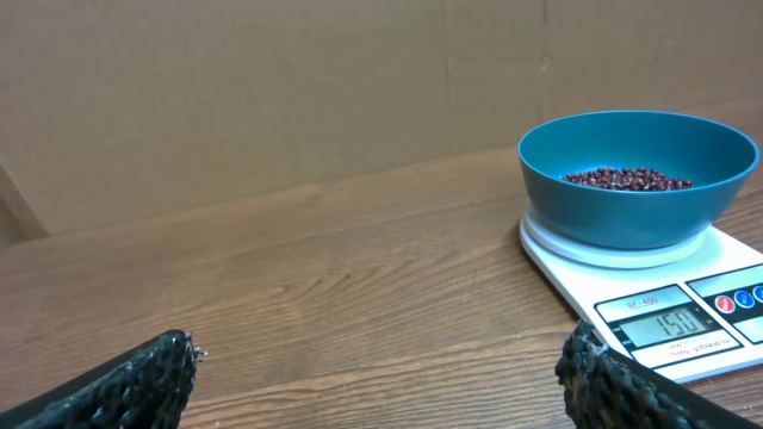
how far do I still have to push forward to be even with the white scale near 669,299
~15.2 centimeters
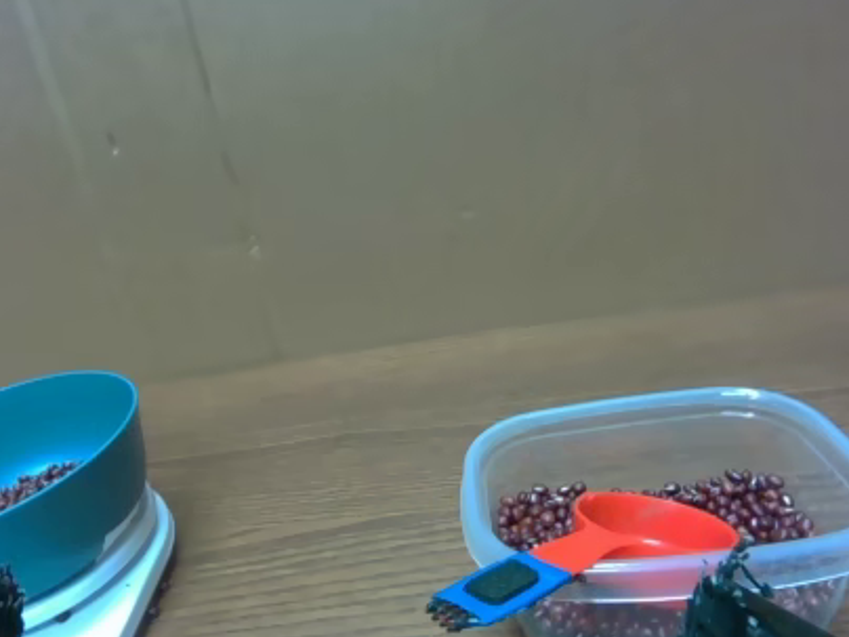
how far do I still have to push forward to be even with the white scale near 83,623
~18.7 centimeters
